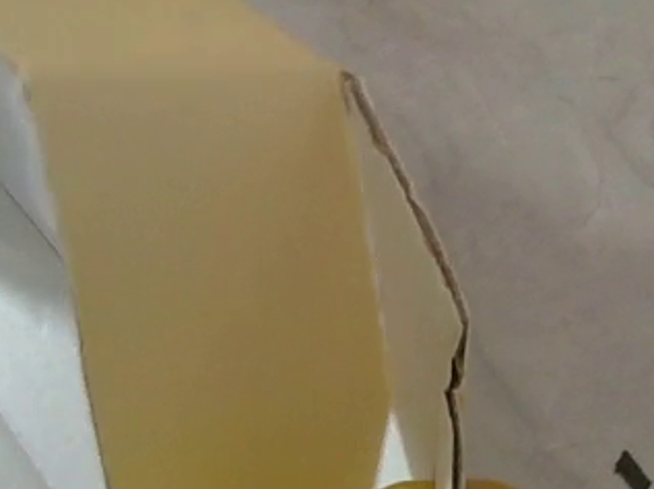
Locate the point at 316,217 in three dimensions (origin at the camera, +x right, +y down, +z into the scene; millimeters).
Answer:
(-1, -3, 94)

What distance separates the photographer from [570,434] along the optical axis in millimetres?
265

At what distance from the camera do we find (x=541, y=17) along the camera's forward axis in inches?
18.79

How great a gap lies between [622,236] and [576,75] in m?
0.131

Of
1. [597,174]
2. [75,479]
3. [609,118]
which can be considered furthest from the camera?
[609,118]

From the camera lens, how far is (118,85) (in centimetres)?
8.3

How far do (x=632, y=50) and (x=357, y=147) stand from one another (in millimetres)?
425

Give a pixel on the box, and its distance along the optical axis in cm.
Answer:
(197, 246), 8.9 cm

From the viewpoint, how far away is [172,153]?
0.282ft

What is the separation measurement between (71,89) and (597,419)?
0.234m

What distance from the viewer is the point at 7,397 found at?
253mm

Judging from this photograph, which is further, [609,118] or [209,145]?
[609,118]

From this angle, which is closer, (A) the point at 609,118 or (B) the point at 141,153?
(B) the point at 141,153

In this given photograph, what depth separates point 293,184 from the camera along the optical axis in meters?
0.092

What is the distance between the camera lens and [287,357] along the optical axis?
96 millimetres

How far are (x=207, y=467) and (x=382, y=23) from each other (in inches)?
14.98

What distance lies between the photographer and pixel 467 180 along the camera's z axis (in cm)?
35.4

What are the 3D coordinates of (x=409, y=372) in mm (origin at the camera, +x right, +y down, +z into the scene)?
(10, 15, 96)
